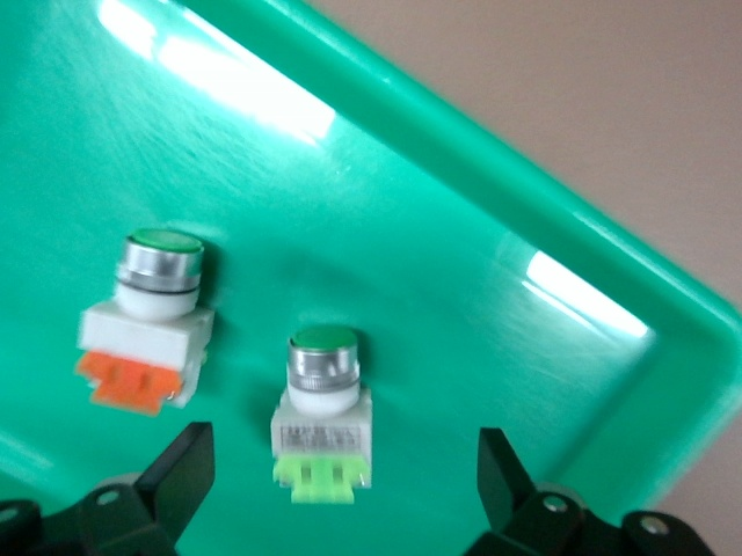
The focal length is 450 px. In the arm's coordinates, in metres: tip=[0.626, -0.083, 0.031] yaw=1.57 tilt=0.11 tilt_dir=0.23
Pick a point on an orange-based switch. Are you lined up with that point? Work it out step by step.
Orange-based switch: pixel (145, 323)
Where the gripper would land: (346, 449)
Error right in the picture ≈ -0.069 m
Error up in the picture ≈ 0.051 m
Picture right, in the arm's axes = (cos(yaw), sin(yaw)) = (cos(1.57), sin(1.57)) = (0.001, 1.000)
Picture up, in the arm's axes = (-sin(yaw), cos(yaw)) = (-1.000, 0.001)
Move = error right × picture right + error up × picture up = -0.069 × (0.001, 1.000) + 0.051 × (-1.000, 0.001) = (-0.051, -0.069) m
Goal = tip + move = (0.626, -0.083) + (-0.051, -0.069) = (0.575, -0.152) m
Distance to move = √((-0.051)² + (-0.069)²) = 0.086 m
Lined up (within 0.02 m)? 0.086 ≥ 0.02, so no
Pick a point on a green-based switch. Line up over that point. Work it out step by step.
Green-based switch: pixel (321, 418)
Where the gripper would land: (346, 449)
Error right in the picture ≈ -0.009 m
Error up in the picture ≈ 0.012 m
Picture right, in the arm's axes = (cos(yaw), sin(yaw)) = (cos(1.57), sin(1.57)) = (0.001, 1.000)
Picture up, in the arm's axes = (-sin(yaw), cos(yaw)) = (-1.000, 0.001)
Move = error right × picture right + error up × picture up = -0.009 × (0.001, 1.000) + 0.012 × (-1.000, 0.001) = (-0.012, -0.009) m
Goal = tip + move = (0.626, -0.083) + (-0.012, -0.009) = (0.614, -0.092) m
Distance to move = √((-0.012)² + (-0.009)²) = 0.015 m
Lined up before moving (within 0.02 m)? 0.015 < 0.02, so yes
